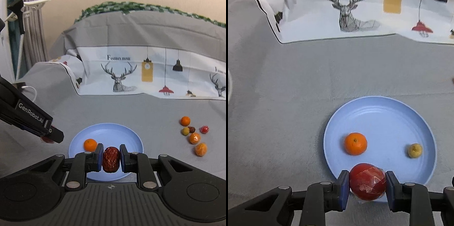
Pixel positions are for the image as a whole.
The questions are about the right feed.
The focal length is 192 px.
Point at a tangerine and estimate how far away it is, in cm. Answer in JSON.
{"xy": [355, 143], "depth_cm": 30.4}
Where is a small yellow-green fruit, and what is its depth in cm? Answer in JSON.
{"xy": [414, 151], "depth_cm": 32.4}
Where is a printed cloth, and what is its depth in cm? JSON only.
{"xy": [359, 9], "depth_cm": 51.0}
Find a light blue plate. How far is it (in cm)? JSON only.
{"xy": [387, 117], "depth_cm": 36.3}
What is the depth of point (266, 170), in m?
0.255
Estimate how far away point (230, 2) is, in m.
0.245
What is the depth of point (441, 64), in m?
0.490
